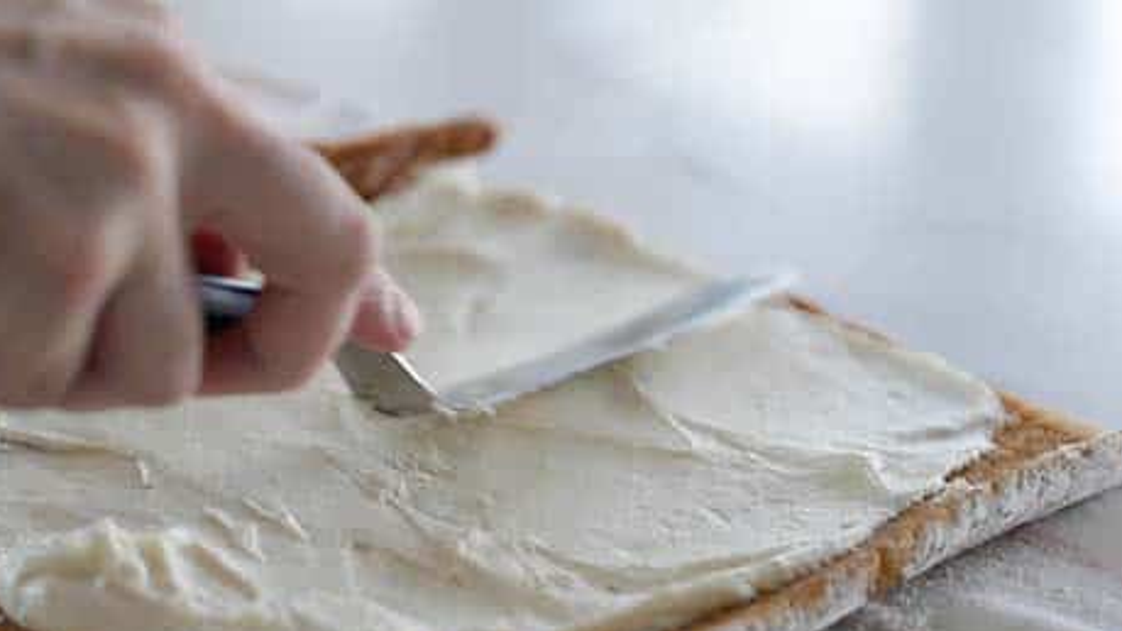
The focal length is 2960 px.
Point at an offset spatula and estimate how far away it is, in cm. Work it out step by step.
Location: (519, 377)
Edges: (211, 328), (788, 284)
Apparent size = √((788 − 211)² + (328 − 284)²) = 579 px
Physical size ≈ 16.0 cm
Distance = focal length × physical size / apparent size = 2960 × 16.0 / 579 = 81.8 cm
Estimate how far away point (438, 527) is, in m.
0.747
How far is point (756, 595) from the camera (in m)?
0.724
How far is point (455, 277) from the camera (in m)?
0.914
